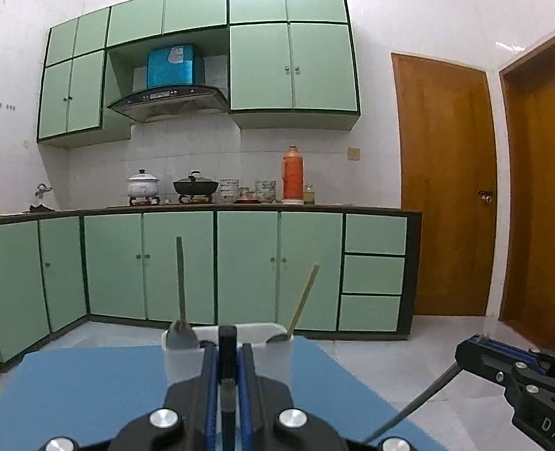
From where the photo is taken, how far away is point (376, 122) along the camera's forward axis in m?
2.321

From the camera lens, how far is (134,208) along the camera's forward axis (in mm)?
1913

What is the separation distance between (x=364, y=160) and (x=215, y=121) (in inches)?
43.92

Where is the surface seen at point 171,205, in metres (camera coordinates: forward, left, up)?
(1.929, 0.625, 0.131)

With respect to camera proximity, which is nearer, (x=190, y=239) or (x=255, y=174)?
(x=190, y=239)

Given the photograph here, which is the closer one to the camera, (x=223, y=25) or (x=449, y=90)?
(x=223, y=25)

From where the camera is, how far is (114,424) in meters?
0.325

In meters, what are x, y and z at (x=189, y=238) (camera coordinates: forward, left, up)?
(1.897, 0.507, -0.073)

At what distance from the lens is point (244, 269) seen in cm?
188.5

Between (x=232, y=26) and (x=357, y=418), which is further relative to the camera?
(x=232, y=26)

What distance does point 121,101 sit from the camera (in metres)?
1.962

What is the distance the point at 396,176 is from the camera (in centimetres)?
233.2

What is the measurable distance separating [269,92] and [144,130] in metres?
1.119

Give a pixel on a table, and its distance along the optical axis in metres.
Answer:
(62, 406), 0.336 metres

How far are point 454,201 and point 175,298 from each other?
2.134 meters

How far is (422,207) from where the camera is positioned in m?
2.343

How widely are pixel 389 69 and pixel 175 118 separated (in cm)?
169.3

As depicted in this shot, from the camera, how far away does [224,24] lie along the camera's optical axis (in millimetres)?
1900
